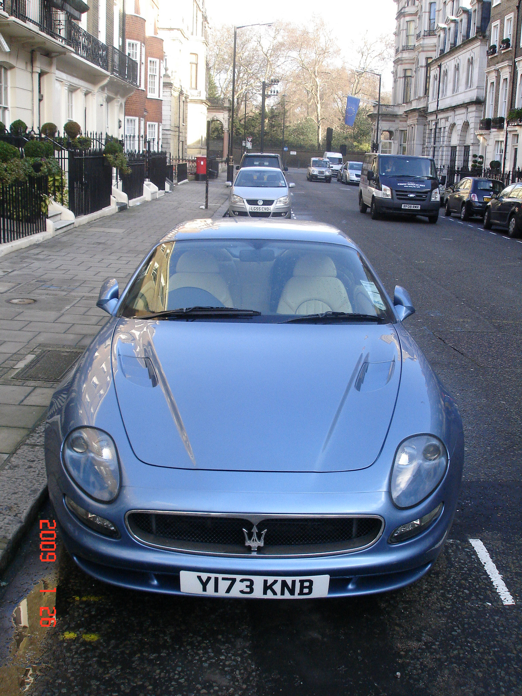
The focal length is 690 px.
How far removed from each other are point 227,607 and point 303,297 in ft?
6.16

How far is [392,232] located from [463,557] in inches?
635

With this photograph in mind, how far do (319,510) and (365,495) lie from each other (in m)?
0.19

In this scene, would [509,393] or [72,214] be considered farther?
[72,214]

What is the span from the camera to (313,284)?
13.4ft

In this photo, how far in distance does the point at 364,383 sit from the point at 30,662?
1.72 metres

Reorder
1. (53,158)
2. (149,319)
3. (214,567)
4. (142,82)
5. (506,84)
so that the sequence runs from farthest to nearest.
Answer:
(506,84)
(142,82)
(53,158)
(149,319)
(214,567)

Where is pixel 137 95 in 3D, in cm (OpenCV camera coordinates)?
(-652, -1333, 3644)

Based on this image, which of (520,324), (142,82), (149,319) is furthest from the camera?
(142,82)

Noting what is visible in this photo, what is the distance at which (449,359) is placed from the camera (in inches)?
257

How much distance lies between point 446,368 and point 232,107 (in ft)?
121

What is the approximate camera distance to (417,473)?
8.70 ft

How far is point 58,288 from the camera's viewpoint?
8.78 metres

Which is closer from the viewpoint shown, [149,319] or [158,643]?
[158,643]

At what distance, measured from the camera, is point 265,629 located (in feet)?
8.71

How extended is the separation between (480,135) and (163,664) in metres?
49.2

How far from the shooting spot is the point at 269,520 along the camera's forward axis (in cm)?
247

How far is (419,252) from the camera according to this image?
14711 millimetres

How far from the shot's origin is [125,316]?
385cm

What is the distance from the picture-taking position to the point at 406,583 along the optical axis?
2625 mm

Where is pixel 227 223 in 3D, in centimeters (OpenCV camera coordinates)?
(-23, -84, 468)

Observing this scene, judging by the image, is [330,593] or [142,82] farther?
[142,82]

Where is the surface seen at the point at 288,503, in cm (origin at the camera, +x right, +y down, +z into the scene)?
(10, 55, 244)
